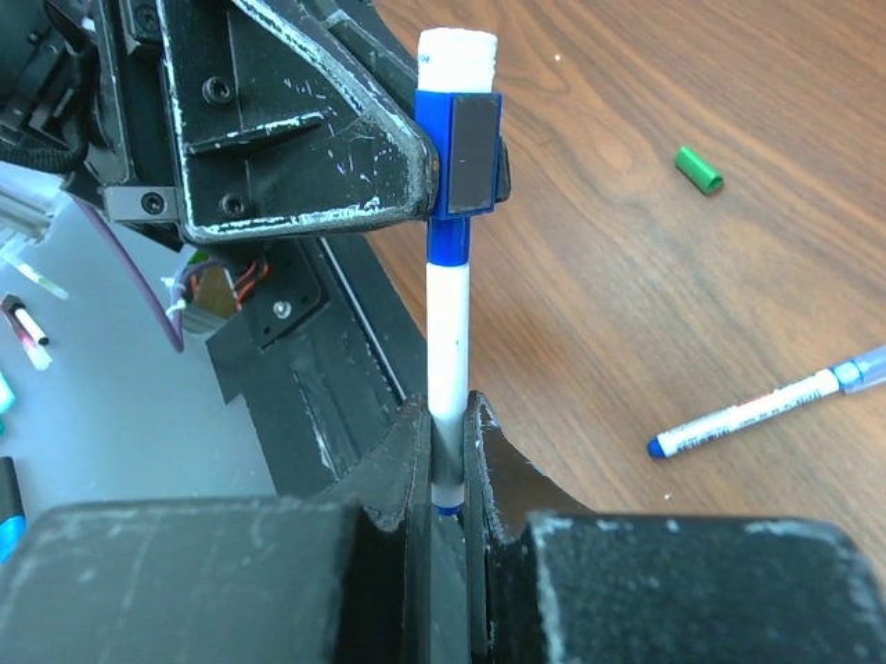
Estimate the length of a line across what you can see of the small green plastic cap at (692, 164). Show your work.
Actual size ~ 3.2 cm
Opposite edges: (678, 150), (716, 188)
Size in pixels = sqrt((716 - 678)**2 + (188 - 150)**2) = 54 px
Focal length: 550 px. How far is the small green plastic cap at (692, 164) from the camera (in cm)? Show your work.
Depth = focal length * actual size / size in pixels = 550 * 3.2 / 54 = 32.6 cm
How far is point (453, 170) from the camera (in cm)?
10.2
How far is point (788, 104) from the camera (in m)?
0.31
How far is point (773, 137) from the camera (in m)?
0.31
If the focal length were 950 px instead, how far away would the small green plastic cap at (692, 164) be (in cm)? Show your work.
Depth = focal length * actual size / size in pixels = 950 * 3.2 / 54 = 56.3 cm
